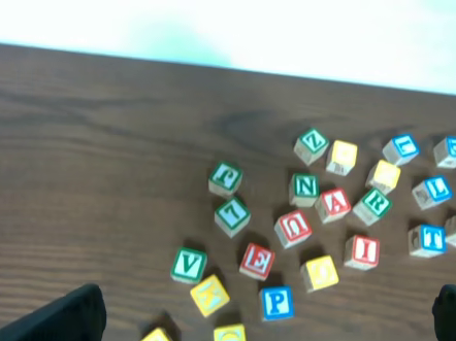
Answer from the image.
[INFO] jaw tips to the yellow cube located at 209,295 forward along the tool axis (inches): 7.2
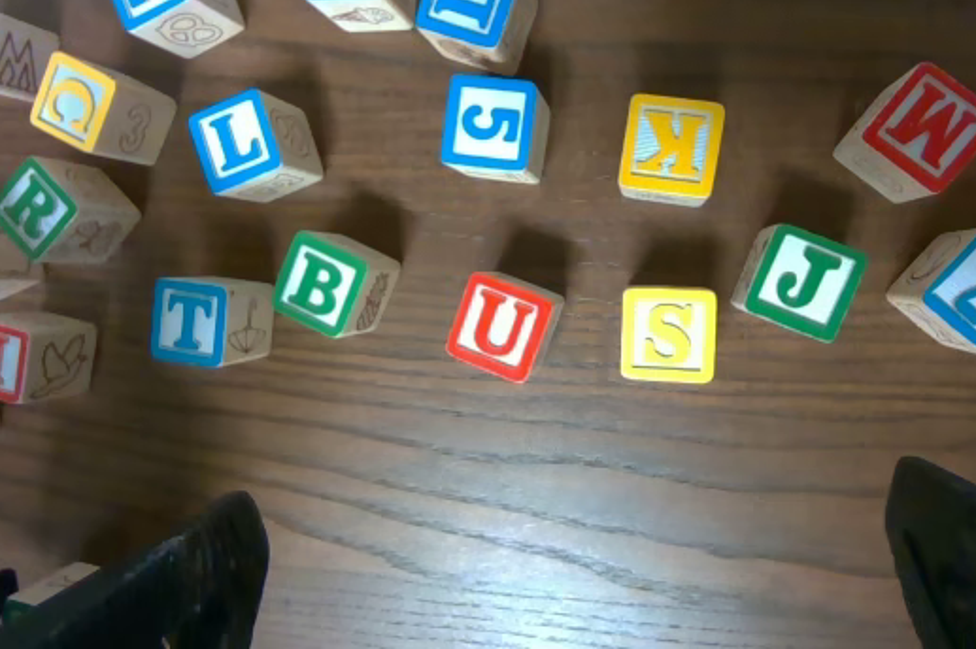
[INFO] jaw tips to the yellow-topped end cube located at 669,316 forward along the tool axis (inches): 4.2
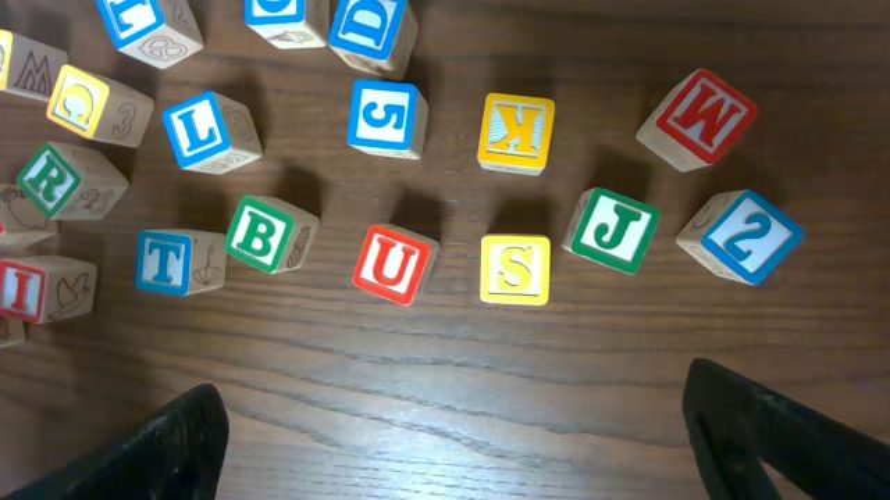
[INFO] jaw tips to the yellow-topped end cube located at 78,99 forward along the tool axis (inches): 6.5
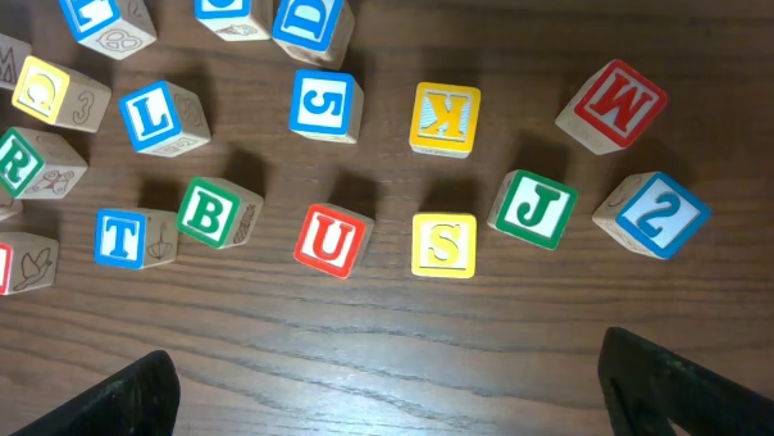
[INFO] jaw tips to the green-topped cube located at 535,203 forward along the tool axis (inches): 4.2
